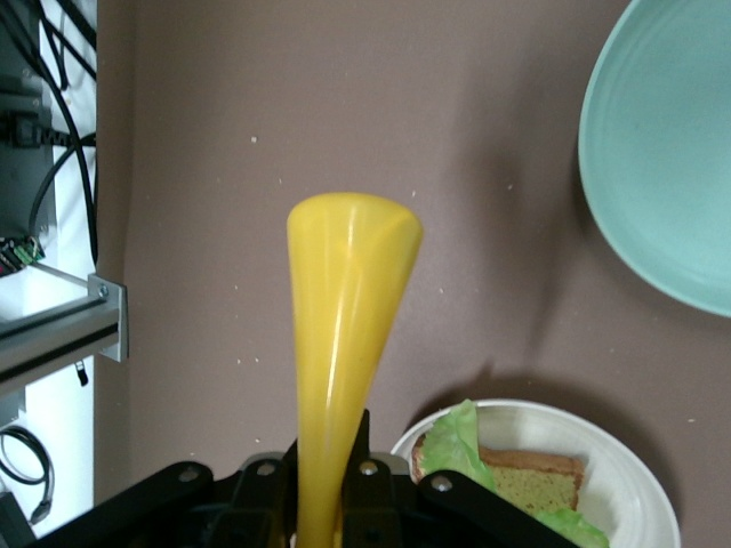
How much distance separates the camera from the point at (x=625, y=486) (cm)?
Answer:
28.8 centimeters.
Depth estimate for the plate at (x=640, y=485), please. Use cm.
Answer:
28.1 centimeters.
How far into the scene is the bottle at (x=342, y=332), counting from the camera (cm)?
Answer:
12.8 centimeters.
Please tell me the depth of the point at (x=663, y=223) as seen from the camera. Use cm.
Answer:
24.5 centimeters.
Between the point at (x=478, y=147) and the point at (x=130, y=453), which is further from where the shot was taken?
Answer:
The point at (x=130, y=453).
